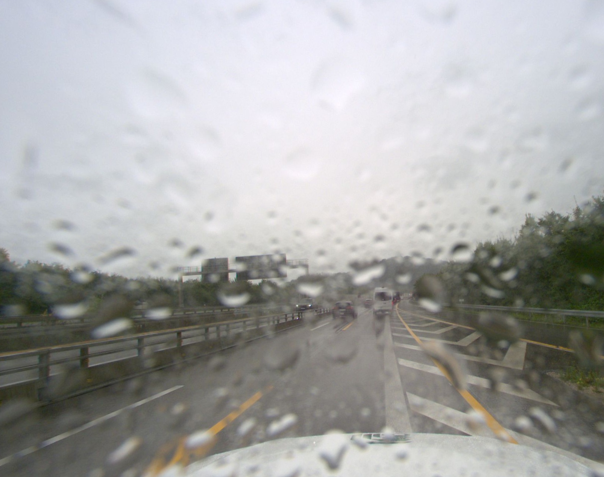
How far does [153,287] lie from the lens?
219ft

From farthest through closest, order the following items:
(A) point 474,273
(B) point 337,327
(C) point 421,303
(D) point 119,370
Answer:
(C) point 421,303 → (A) point 474,273 → (B) point 337,327 → (D) point 119,370

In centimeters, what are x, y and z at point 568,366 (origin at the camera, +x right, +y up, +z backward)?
(507, -236, -585)

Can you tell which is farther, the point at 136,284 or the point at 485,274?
the point at 136,284

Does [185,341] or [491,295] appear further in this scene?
[491,295]

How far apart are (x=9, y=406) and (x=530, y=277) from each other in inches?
1300

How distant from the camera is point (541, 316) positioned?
2071 cm

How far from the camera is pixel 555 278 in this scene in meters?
22.8

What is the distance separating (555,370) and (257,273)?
209ft

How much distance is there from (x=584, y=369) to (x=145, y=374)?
8.95m

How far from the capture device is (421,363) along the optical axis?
7.66 meters

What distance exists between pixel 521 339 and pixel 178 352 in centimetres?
1109

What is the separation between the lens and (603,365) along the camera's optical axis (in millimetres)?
5261

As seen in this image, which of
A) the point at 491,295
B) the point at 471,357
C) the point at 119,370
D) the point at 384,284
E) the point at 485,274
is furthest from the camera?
the point at 485,274

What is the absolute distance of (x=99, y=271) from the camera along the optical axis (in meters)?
57.1

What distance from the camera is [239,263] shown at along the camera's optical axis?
69477 millimetres

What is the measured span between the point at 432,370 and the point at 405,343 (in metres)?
4.64

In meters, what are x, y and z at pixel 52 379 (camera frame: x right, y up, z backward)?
(-3.92, -2.30, -6.54)

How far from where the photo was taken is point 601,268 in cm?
1918

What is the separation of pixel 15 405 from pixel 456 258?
53.7m

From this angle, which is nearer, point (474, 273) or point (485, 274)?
point (485, 274)

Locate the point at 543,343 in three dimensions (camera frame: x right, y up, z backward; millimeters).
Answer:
(7795, -3265, -10189)

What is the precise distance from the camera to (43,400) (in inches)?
243
